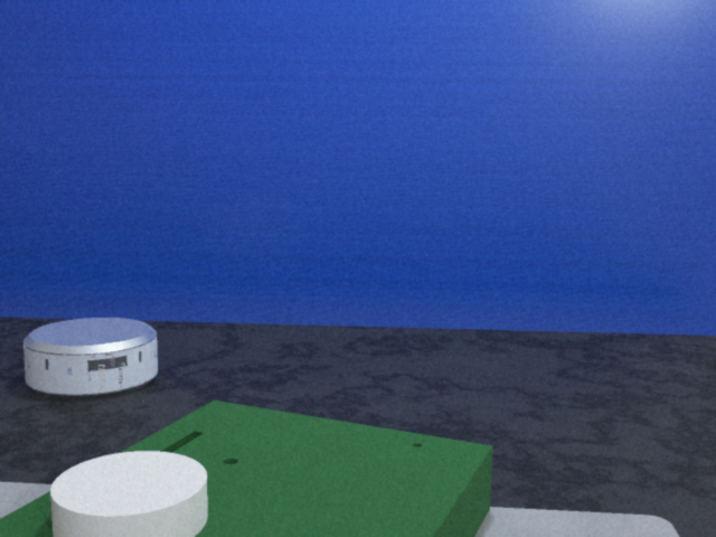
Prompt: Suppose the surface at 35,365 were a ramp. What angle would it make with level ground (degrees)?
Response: 90 deg.

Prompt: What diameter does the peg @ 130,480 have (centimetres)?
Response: 5.4 cm.

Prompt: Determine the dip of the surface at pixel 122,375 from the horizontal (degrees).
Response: 90 deg.

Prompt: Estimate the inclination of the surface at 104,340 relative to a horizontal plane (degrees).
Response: 2 deg.

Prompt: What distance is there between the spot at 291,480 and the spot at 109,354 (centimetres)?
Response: 22.6 cm.

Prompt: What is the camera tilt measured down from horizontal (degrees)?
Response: 10 deg.

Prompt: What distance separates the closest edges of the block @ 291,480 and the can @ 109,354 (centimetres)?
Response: 12.0 cm.

